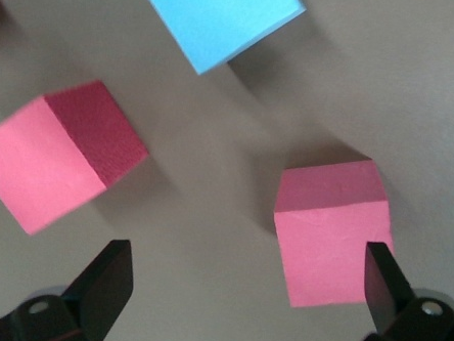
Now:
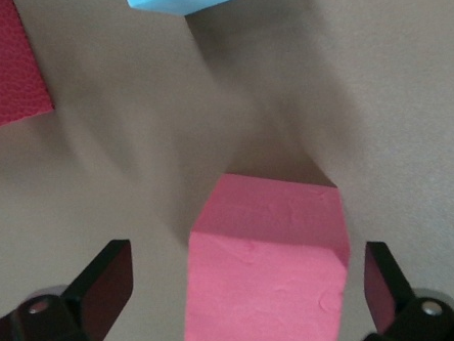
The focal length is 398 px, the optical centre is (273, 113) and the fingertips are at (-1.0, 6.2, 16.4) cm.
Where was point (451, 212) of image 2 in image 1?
out of view
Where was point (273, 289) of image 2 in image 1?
[340, 240]
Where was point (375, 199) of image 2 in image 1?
[404, 160]
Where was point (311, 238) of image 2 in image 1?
[358, 198]
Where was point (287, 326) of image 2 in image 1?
[357, 263]
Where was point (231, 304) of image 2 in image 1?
[314, 257]
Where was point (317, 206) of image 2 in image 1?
[359, 175]
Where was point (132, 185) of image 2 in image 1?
[218, 196]
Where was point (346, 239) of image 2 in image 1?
[385, 194]
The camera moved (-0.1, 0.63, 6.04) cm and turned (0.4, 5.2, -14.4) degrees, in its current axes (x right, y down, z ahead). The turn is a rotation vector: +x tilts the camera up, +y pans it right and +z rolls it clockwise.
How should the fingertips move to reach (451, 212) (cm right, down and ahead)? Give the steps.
In image 1: out of view, so can't triangulate
Estimated depth ≈ 19.8 cm
Right of the camera = (x − centre x) × depth / focal length = (451 − 273) × 19.8 / 398 = 8.9 cm
Down from the camera = (y − centre y) × depth / focal length = (212 − 113) × 19.8 / 398 = 4.9 cm
Offset = (right, down, depth) − fingertips = (8.9, 4.9, 19.8) − (-1.0, 6.2, 16.4) = (9.9, -1.3, 3.4) cm
Would closing now pinch that exact spot? no
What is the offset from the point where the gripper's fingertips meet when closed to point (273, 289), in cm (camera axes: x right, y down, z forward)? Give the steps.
In image 1: (340, 240)
Lens distortion: small
Corrected for the turn = (340, 240) rotated by (-0.4, -5.2, 14.4) degrees = (270, 250)
Parallax in y = 250 − 289 = -39 px
Pixels from centre = 250 − 113 = 137 px
Depth = (focal length × move down − pixels from centre × move ahead) / parallax = (398 × 0.63 − 137 × 6.04) / (-39) = (250.74 − 827.48) / (-39) = -576.74 / (-39) = 14.8 cm
Right of the camera = (x − centre x) × depth / focal length = (273 − 273) × 14.8 / 398 = 0.0 cm
Down from the camera = (y − centre y) × depth / focal length = (289 − 113) × 14.8 / 398 = 6.5 cm
Offset = (right, down, depth) − fingertips = (0.0, 6.5, 14.8) − (-1.0, 6.2, 16.4) = (1.0, 0.3, -1.6) cm
Would closing now pinch that exact spot? yes
